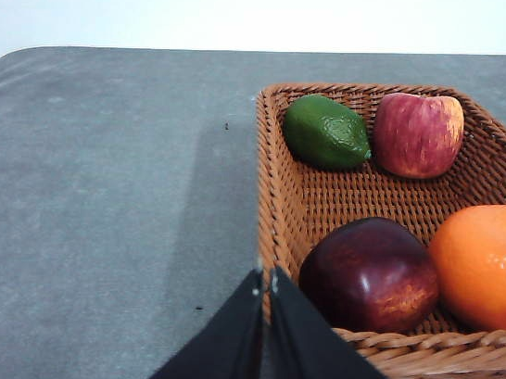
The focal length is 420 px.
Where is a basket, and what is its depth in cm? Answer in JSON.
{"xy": [305, 202], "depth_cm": 33.1}
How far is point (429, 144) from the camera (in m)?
0.326
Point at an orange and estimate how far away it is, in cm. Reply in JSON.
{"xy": [492, 251], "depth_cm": 20.9}
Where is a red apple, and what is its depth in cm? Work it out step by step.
Position in the image: (418, 129)
Opposite edges: (414, 177), (421, 96)
Apparent span = sqrt((421 - 414)^2 + (177 - 96)^2) = 81 px
Actual span ≈ 6.4 cm
Distance = focal length * actual span / apparent span = 420 * 6.4 / 81 = 33.2 cm
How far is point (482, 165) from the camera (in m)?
0.335
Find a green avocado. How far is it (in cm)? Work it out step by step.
Position in the image: (325, 135)
Opposite edges: (286, 115), (369, 156)
Apparent span = sqrt((369 - 286)^2 + (156 - 115)^2) = 93 px
Actual span ≈ 8.0 cm
Distance = focal length * actual span / apparent span = 420 * 8.0 / 93 = 36.1 cm
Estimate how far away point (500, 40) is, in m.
0.710
